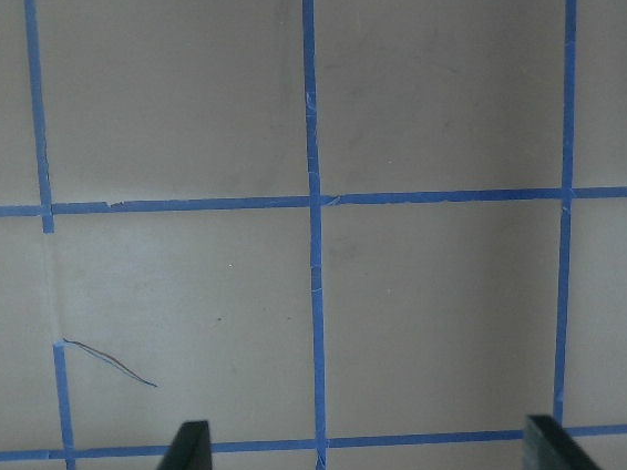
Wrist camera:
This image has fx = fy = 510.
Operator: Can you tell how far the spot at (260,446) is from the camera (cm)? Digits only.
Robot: 50.6
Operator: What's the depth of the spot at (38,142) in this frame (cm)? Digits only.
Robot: 47.1
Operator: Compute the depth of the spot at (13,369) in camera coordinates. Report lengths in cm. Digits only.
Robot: 49.5
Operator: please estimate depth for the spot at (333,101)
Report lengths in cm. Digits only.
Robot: 46.8
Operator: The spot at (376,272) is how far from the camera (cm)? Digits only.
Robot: 48.6
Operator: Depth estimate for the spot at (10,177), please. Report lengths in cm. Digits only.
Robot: 47.4
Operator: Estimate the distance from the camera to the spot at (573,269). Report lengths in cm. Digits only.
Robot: 48.7
